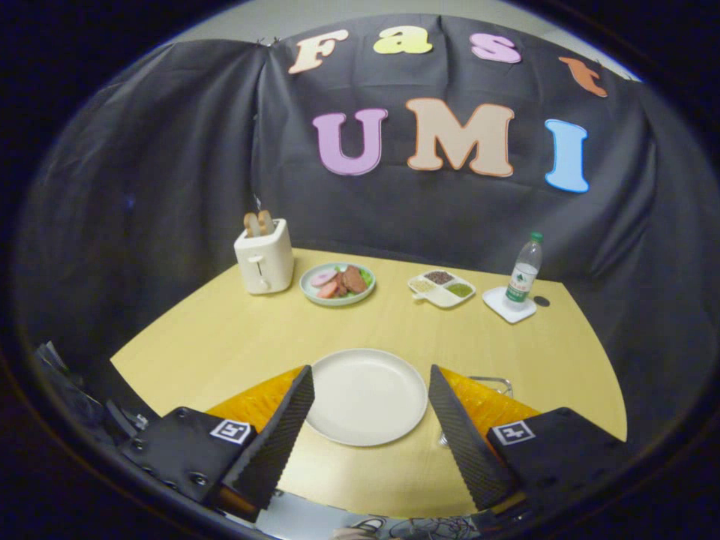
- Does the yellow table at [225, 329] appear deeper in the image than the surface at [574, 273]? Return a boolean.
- False
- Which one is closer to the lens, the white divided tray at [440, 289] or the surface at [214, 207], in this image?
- That's the white divided tray at [440, 289].
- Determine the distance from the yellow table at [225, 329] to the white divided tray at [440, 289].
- Just about 55.0 centimeters.
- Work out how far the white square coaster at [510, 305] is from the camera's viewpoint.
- I'd estimate 53.5 centimeters.
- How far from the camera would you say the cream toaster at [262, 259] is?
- About 57.6 centimeters from the camera.
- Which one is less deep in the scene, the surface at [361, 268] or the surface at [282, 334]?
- The surface at [282, 334] is closer to the camera.
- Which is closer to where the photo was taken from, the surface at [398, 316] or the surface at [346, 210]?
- It's the surface at [398, 316].
